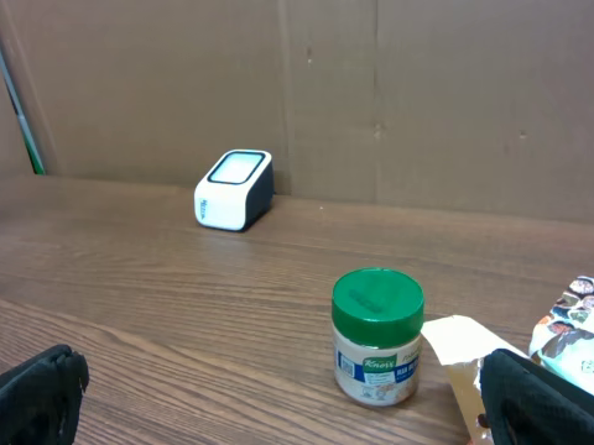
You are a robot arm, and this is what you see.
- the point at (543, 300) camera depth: 40 centimeters
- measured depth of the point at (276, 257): 51 centimeters
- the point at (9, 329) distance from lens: 41 centimeters
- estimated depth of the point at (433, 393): 31 centimeters
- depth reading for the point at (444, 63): 52 centimeters
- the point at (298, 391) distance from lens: 32 centimeters
